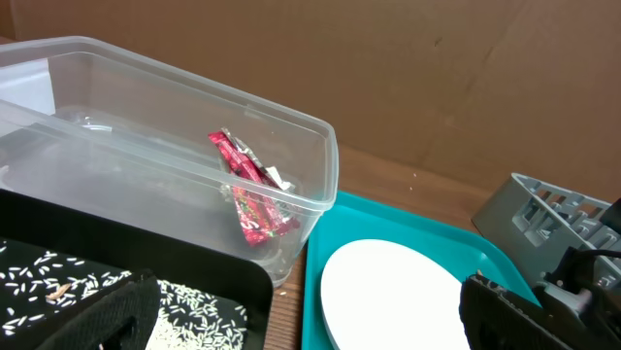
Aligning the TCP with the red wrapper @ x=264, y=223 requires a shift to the left.
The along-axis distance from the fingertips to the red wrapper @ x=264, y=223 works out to 14.0cm.
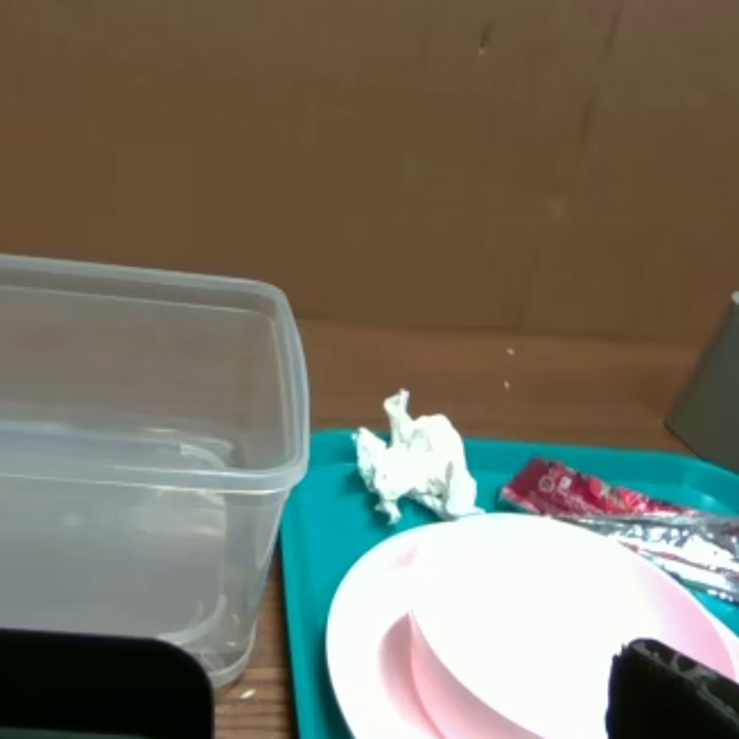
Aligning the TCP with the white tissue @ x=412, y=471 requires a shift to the right.
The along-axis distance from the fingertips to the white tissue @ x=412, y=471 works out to 27.3cm.
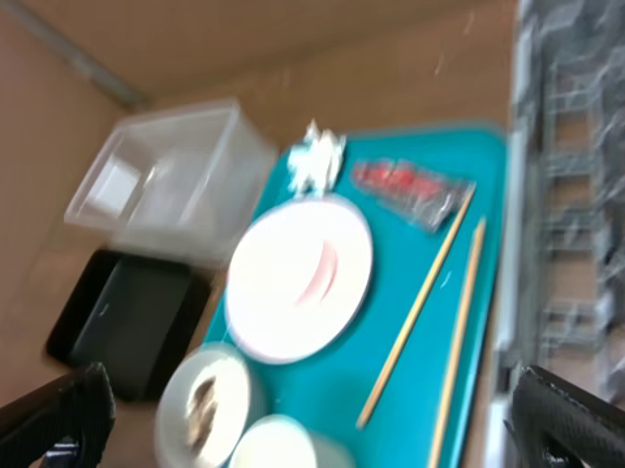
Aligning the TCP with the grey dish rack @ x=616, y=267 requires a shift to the right.
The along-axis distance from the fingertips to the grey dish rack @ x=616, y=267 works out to 19.8cm.
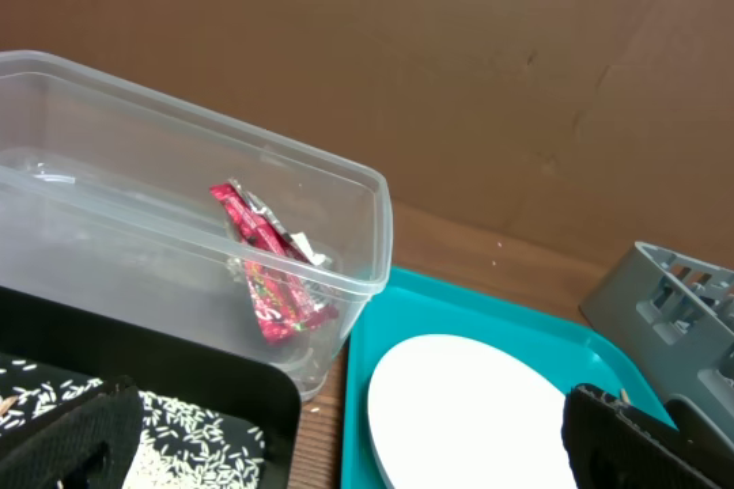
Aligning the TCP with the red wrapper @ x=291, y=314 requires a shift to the left.
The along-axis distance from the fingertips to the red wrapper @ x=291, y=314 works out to 14.0cm.
